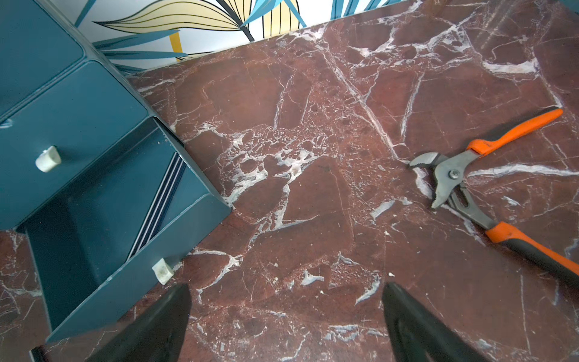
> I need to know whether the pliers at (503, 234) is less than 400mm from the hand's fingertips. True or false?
true
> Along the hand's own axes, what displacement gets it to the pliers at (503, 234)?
Shift 0.212m to the right, 0.046m down and 0.093m forward.
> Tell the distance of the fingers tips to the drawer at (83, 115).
0.254m in a straight line.
